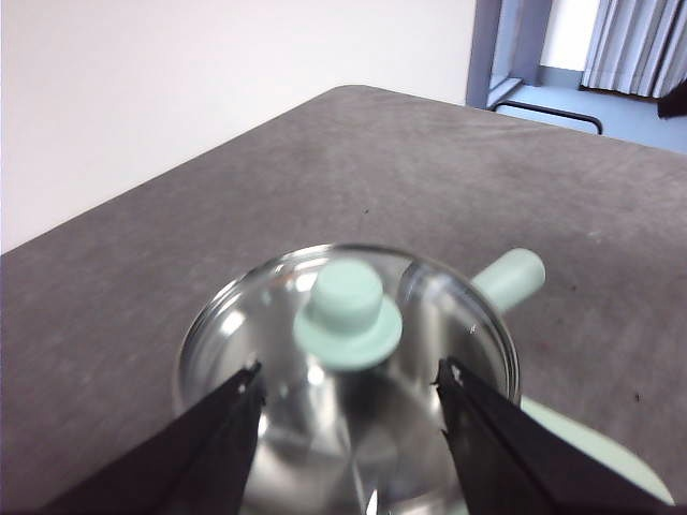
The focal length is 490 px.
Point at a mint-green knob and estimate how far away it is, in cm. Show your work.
Position in the image: (349, 324)
Opposite edges: (326, 366), (376, 274)
Size in the image = √((376 - 326)² + (366 - 274)²) = 105 px
Physical size ≈ 4.6 cm
Depth = focal length × physical size / size in the image = 490 × 4.6 / 105 = 21.5 cm
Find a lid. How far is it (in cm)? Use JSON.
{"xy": [351, 439], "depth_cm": 25.1}
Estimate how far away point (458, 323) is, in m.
0.27
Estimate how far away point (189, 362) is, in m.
0.23
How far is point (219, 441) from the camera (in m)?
0.09
